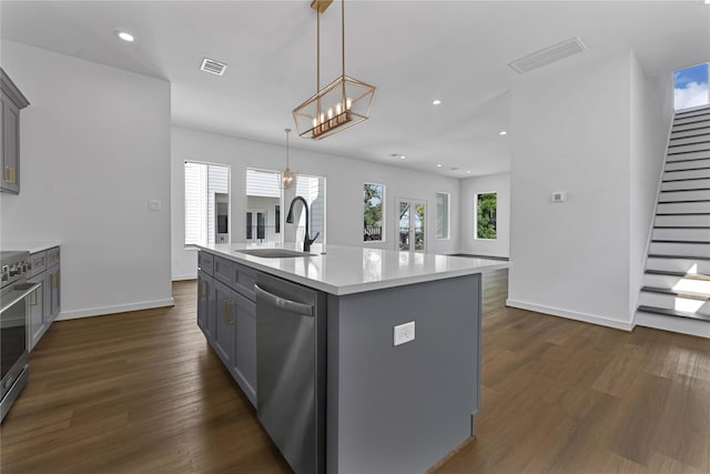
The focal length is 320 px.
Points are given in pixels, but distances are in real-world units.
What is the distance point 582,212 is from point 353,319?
347cm

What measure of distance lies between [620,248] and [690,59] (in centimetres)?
219

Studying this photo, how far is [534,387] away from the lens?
81.0 inches

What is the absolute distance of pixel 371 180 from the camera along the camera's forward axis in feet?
28.8

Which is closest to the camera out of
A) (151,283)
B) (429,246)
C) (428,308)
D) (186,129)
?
(428,308)

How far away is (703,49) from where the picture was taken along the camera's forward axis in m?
3.13

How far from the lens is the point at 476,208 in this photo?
440 inches

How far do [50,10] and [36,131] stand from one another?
1233mm

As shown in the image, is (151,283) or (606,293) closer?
(606,293)

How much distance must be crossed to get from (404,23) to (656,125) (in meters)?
4.07

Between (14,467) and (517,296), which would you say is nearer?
(14,467)

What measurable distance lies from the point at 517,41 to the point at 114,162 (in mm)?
4541

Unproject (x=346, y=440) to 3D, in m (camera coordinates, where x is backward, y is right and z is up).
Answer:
(-1.10, -0.03, -0.71)

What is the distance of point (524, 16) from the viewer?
8.82ft

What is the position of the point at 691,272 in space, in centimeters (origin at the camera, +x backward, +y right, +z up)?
(-352, 376, -40)

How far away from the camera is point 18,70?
317cm

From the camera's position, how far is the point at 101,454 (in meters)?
1.45

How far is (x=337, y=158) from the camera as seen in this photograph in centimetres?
803

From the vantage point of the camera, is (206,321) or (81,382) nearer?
(81,382)

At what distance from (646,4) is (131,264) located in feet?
18.4

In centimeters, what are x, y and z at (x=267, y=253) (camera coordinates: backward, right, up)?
(-251, -69, -13)

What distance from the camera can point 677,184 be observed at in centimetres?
452

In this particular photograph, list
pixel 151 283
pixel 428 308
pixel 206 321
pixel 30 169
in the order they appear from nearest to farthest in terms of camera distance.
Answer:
1. pixel 428 308
2. pixel 206 321
3. pixel 30 169
4. pixel 151 283
